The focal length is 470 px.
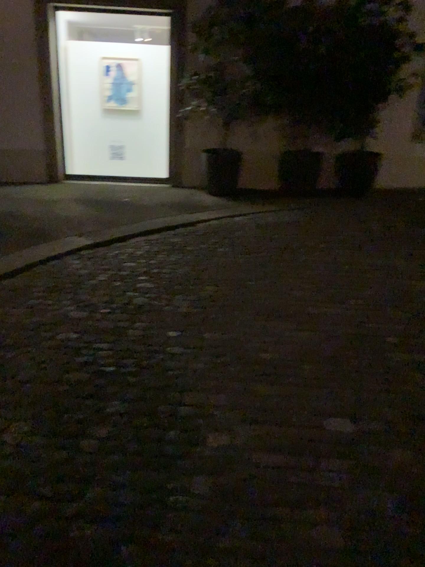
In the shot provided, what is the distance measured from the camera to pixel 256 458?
5.99ft

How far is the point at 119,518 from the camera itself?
1.58m

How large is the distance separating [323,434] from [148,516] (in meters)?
0.79

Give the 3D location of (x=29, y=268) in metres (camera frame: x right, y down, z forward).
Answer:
(-1.44, -0.07, 3.70)

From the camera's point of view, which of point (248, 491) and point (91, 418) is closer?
point (248, 491)

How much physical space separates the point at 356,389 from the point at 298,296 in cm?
109

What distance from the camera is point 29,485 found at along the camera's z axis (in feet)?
5.60

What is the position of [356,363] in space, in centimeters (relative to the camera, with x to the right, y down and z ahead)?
(76, 45, 247)

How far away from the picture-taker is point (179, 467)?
1787 millimetres

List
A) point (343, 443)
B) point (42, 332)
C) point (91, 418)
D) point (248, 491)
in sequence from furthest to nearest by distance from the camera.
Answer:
point (42, 332), point (91, 418), point (343, 443), point (248, 491)

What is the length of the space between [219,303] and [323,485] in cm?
161

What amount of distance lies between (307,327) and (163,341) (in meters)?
0.87

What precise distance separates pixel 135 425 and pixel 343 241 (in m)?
3.10

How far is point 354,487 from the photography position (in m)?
1.70

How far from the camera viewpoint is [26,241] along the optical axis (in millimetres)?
4262

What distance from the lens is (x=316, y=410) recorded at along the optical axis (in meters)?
2.11

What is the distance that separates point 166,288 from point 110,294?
1.30 feet

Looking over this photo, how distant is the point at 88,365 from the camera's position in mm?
2445

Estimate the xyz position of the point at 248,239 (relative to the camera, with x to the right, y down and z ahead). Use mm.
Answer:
(352, -369, 4559)

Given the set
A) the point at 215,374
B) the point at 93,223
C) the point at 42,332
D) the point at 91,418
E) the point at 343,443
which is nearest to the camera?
the point at 343,443

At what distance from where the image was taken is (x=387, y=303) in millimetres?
3156

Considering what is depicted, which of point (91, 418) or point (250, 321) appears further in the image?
point (250, 321)
